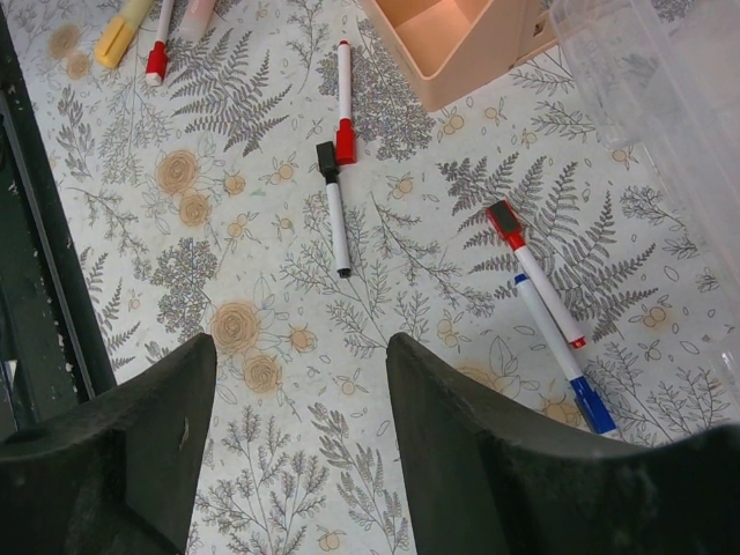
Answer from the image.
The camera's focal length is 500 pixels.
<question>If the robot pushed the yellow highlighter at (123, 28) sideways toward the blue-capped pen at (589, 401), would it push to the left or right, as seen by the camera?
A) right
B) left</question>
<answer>A)</answer>
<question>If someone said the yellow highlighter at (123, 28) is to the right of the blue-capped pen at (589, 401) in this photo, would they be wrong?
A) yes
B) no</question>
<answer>A)</answer>
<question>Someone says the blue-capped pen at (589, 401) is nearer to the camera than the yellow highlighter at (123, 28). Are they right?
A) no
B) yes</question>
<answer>B)</answer>
